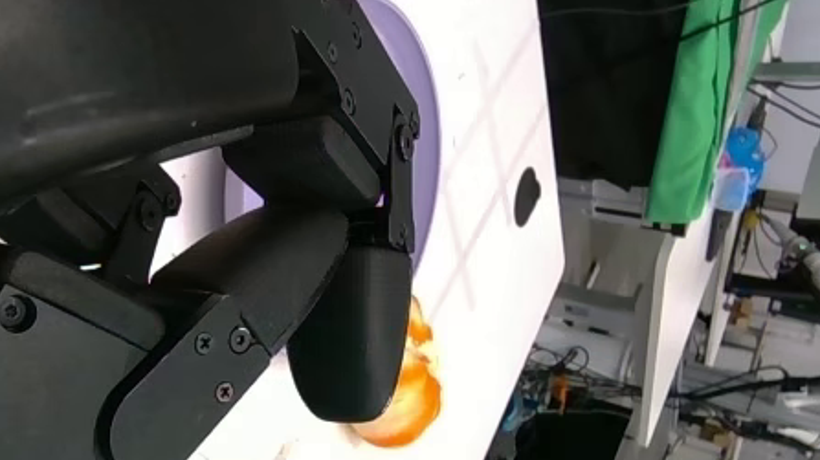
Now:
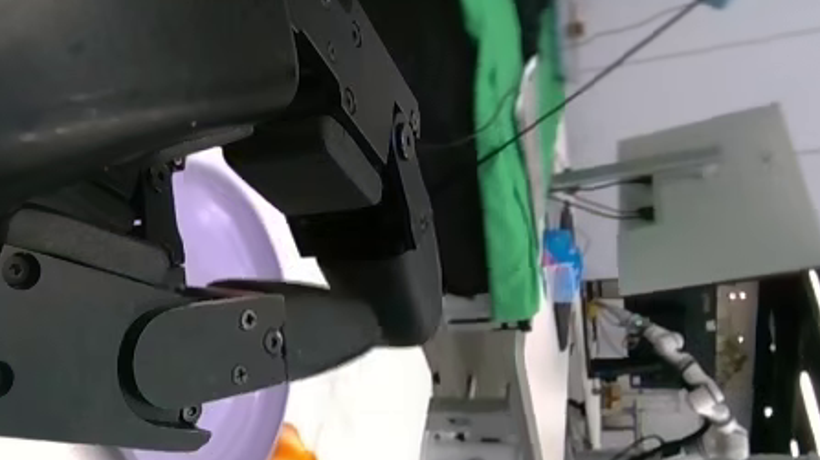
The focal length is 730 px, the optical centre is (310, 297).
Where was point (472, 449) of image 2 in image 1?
[577, 337]
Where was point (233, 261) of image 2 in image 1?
hidden
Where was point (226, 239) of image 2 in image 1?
hidden
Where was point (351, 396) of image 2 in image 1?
[479, 274]
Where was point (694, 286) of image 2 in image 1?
out of view
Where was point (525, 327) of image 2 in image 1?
[678, 231]
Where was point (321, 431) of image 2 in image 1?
[441, 306]
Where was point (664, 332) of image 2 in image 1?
out of view
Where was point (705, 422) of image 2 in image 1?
out of view
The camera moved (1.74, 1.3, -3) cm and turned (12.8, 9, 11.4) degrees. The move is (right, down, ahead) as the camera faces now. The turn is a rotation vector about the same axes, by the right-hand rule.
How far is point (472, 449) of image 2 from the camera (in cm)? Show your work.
Match in image 1: (577, 337)
Lens distortion: small
With the camera's turn undone = (577, 337) rotated by (-12.8, -9, -11.4) degrees = (478, 456)
Parallax in y = 456 - 449 = 7 px, too small to triangulate
Estimated depth ≈ 245.7 cm
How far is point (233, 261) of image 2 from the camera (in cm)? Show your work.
Match in image 1: hidden, so can't triangulate
Estimated depth ≈ 50.2 cm
